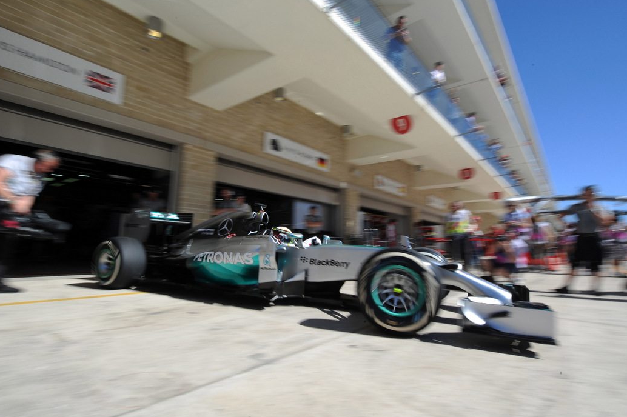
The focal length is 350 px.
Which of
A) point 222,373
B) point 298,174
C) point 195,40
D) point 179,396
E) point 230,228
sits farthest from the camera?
point 298,174

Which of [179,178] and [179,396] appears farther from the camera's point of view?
[179,178]

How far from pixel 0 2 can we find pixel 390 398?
6.99 metres

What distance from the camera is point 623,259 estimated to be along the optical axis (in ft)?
31.8

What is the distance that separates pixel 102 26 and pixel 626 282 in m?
10.5

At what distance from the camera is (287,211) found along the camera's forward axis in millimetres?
11231

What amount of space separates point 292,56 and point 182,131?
2.82 metres

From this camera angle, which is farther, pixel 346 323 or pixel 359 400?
pixel 346 323

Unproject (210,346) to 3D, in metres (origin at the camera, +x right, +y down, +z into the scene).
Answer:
(-0.63, 0.85, 2.19)

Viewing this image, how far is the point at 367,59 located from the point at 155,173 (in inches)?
200

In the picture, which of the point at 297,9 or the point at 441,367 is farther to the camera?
the point at 297,9

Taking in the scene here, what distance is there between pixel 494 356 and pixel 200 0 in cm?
589

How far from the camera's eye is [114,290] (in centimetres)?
427

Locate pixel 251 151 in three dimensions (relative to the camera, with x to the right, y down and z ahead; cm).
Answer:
(-159, -150, 904)

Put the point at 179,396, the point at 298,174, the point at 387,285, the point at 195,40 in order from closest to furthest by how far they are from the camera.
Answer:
1. the point at 179,396
2. the point at 387,285
3. the point at 195,40
4. the point at 298,174

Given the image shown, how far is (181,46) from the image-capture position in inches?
292

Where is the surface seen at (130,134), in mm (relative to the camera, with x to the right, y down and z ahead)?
(-3621, -1465, 6884)

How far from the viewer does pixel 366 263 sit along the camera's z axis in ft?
9.05

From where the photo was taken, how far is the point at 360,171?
13.7 meters

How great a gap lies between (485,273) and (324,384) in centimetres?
718

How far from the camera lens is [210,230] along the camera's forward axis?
160 inches

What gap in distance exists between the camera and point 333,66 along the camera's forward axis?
23.3 ft

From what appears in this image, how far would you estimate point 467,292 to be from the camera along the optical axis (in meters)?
2.56
